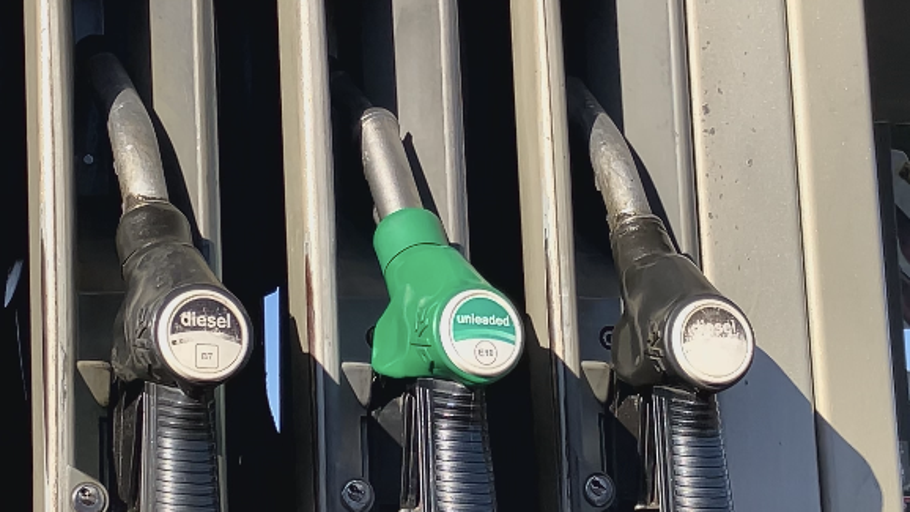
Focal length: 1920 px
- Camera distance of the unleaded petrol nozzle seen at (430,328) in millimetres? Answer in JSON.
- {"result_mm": 1084}
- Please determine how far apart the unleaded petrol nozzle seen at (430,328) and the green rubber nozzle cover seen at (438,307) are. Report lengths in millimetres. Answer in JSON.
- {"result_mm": 13}
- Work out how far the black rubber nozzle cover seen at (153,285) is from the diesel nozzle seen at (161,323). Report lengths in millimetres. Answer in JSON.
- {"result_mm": 38}
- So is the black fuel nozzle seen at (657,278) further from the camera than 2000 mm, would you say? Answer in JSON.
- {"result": false}
